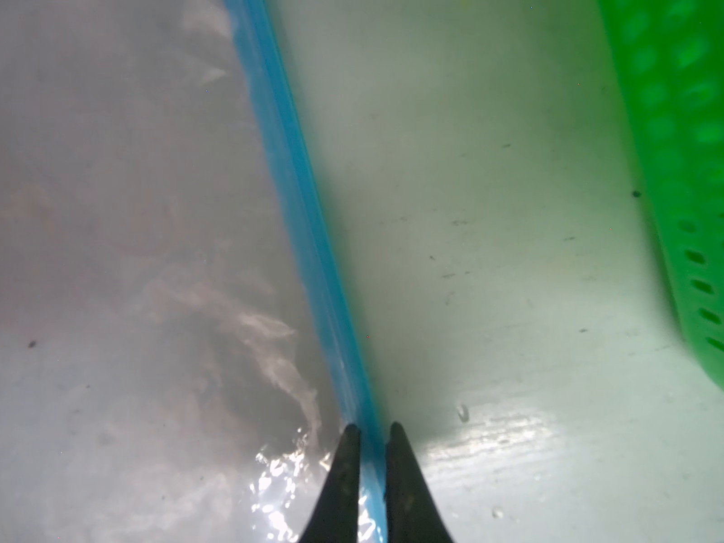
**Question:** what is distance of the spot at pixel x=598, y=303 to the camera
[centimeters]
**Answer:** 9.1cm from the camera.

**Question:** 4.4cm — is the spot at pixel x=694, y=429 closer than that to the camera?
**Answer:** no

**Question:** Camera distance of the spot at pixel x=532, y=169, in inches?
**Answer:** About 3.4in from the camera.

